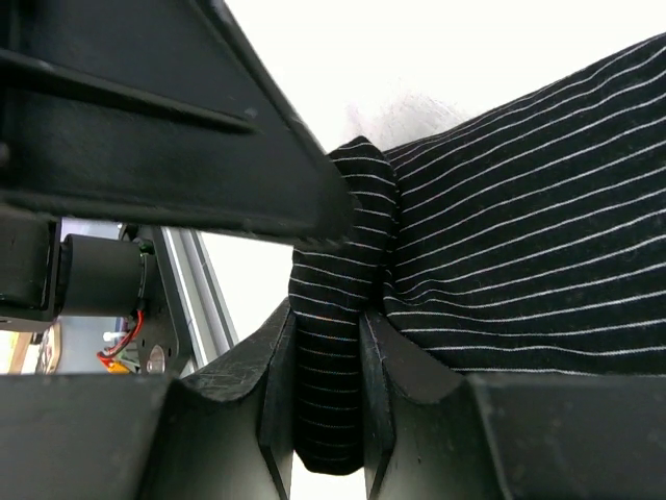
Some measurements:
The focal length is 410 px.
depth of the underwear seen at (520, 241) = 10.7 cm
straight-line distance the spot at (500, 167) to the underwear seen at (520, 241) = 2.2 cm
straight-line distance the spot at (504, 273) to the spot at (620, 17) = 7.0 cm
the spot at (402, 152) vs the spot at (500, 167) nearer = the spot at (500, 167)
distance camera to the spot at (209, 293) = 25.9 cm
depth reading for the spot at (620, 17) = 10.1 cm
